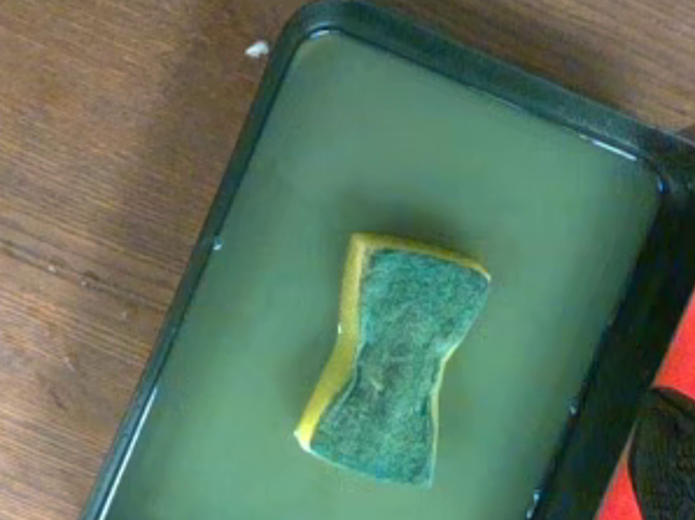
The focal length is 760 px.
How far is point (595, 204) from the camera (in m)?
0.327
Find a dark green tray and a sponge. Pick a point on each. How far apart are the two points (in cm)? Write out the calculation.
Dark green tray: at (544, 236), depth ~ 32.7 cm
Sponge: at (399, 357), depth ~ 30.3 cm
Gap in the image plane ~ 8.1 cm
Depth gap = 32.7 - 30.3 = 2.4 cm
Straight-line distance = sqrt(gap in the image plane**2 + depth gap**2) = sqrt(8.1**2 + 2.4**2) = 8.4 cm
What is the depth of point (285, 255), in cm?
32.4
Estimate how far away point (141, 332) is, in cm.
32.9
